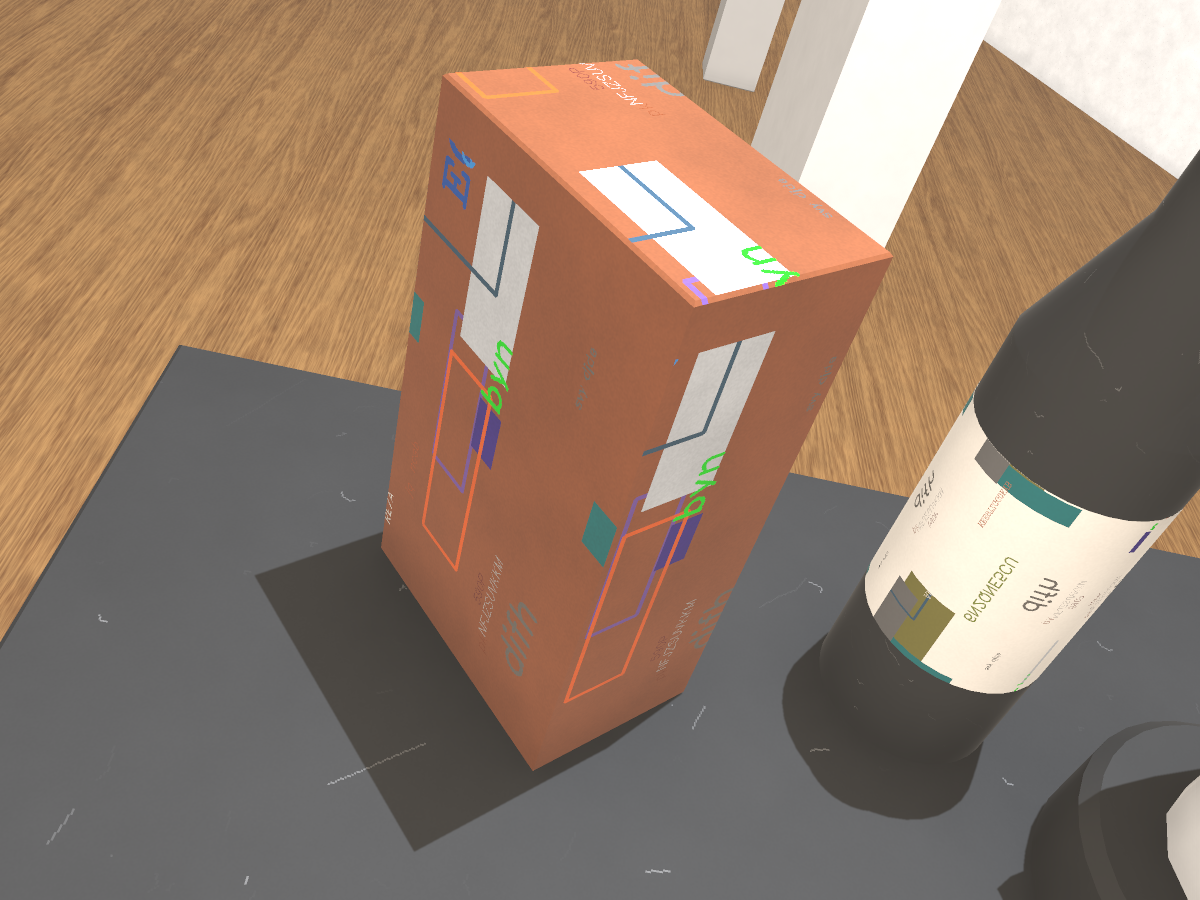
Seen from the camera, the box near (603, 384) lies at a depth of 0.222 m.
The spot at pixel (729, 614) lies at roughly 0.363 m from the camera.
Looking at the spot at pixel (1192, 883) and the spot at pixel (1103, 44), the camera sits closer to the spot at pixel (1192, 883).
Between the spot at pixel (771, 232) and the spot at pixel (55, 766), the one that comes first in depth is the spot at pixel (771, 232).
In camera coordinates, the spot at pixel (735, 686) has a depth of 0.340 m.
The Euclidean distance from the box near (603, 384) to the spot at pixel (729, 614) measures 0.163 m.
The spot at pixel (1121, 514) has a depth from the camera of 0.258 m.
From the spot at pixel (55, 766) to the spot at pixel (735, 686) it is 0.197 m.
